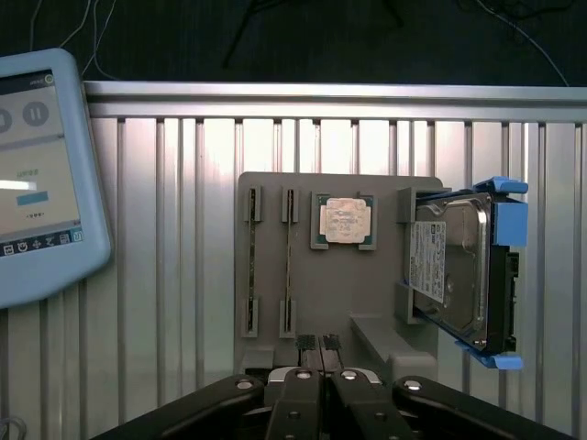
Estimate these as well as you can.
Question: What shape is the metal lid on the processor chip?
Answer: It is roughly square.

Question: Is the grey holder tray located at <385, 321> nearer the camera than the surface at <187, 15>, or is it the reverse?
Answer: That's the grey holder tray located at <385, 321>.

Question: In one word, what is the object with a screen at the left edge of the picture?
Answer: Tablet

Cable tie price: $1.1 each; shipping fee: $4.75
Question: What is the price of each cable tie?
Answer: $1.1 each

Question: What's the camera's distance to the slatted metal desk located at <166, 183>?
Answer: Depth: 14.4 inches.

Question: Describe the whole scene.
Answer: A grey holder tray sits on a ridged metal surface, holding computer parts that include a processor chip, two thin upright boards and a drive with blue brackets. A black gripper reaches in from the bottom, and a device with a touchscreen lies at the left. The background beyond the metal surface is dark, with a few loose cables.

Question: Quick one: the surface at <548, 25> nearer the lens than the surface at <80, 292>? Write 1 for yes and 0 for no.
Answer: 0

